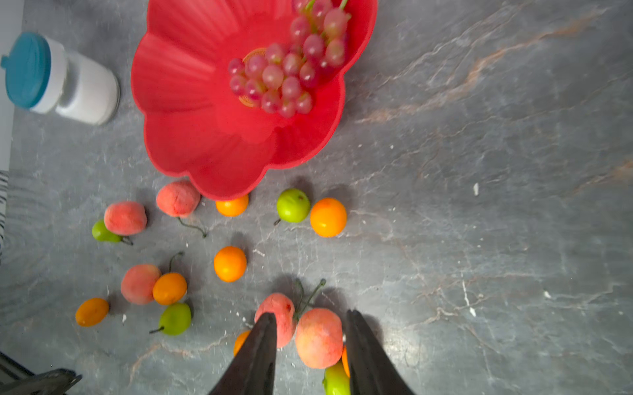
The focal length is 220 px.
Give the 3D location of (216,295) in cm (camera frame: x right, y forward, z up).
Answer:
(-10.6, 25.3, -10.6)

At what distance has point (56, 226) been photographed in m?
0.37

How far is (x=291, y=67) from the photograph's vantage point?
0.613ft

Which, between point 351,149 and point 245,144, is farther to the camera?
point 245,144

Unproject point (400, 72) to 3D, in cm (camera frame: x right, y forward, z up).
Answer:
(8.1, 19.7, 10.3)

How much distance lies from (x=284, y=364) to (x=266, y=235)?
0.397 feet

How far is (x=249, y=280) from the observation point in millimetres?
240

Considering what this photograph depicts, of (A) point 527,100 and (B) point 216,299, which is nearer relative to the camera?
(A) point 527,100

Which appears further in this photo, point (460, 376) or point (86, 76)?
point (86, 76)

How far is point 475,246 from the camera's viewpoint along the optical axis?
173 millimetres

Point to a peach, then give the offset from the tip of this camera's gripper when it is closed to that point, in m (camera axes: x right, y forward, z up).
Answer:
(318, 338), offset (0.009, 0.080, -0.055)

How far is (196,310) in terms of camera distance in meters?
0.26

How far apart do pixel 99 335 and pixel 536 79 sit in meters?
0.57

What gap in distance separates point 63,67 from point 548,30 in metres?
0.48

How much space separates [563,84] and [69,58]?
508 millimetres

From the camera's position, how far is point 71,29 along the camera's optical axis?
1.243 feet

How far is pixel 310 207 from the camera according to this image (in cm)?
20.8

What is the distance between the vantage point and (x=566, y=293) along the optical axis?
0.15m
